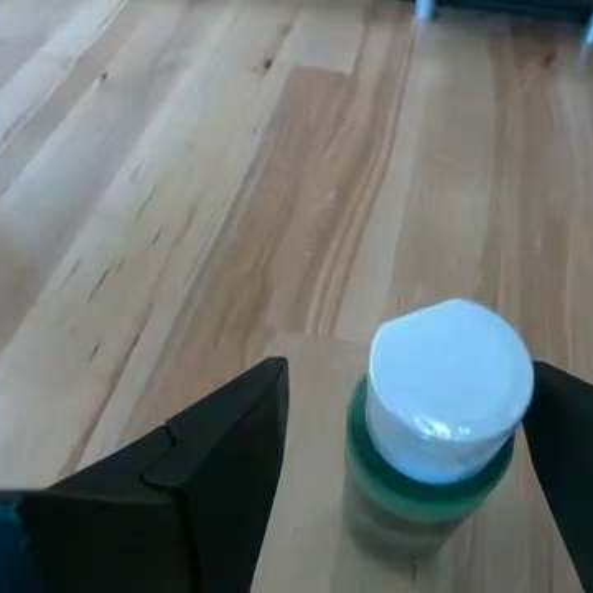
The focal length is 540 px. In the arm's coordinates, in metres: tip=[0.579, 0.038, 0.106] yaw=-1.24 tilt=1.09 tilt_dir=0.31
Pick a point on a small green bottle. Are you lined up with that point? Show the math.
Small green bottle: at (437, 432)
Going straight down, the gripper lands at: (408, 393)
Error right in the picture ≈ 0.001 m
Error up in the picture ≈ -0.021 m
Picture right, in the arm's axes = (cos(yaw), sin(yaw)) = (cos(-1.24), sin(-1.24)) = (0.325, -0.946)
Picture up, in the arm's axes = (-sin(yaw), cos(yaw)) = (0.946, 0.325)
Move = error right × picture right + error up × picture up = 0.001 × (0.325, -0.946) + (-0.021) × (0.946, 0.325) = (-0.020, -0.008) m
Target = tip + move = (0.579, 0.038) + (-0.020, -0.008) = (0.559, 0.030) m
Distance to move = √((-0.020)² + (-0.008)²) = 0.022 m
Lined up (within 0.02 m)? 0.022 ≥ 0.02, so no
